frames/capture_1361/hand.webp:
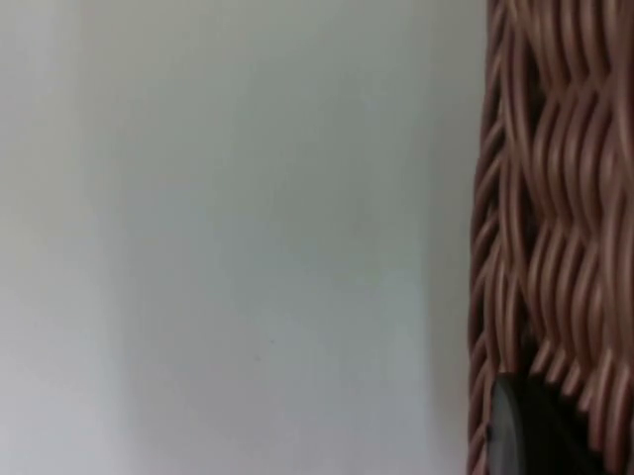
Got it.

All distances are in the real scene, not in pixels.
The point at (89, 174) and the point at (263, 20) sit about 8.4 cm from each other.
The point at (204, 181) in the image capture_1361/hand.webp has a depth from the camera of 22.3 cm.
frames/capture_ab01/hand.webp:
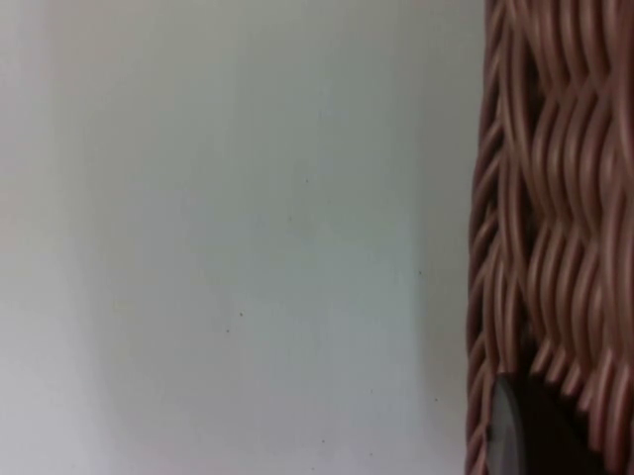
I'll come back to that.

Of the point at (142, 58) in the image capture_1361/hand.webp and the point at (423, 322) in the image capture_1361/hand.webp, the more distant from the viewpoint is the point at (423, 322) in the image capture_1361/hand.webp.
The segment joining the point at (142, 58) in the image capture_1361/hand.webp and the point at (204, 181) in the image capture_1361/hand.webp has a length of 4.7 cm.
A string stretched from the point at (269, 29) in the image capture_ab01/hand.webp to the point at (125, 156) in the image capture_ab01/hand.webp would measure 7.6 cm.
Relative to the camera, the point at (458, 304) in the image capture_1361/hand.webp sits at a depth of 26.4 cm.
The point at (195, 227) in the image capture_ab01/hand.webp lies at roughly 23.6 cm from the camera.
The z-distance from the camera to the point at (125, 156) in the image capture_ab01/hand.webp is 22.5 cm.
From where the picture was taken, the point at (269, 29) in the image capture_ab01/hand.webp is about 24.3 cm away.
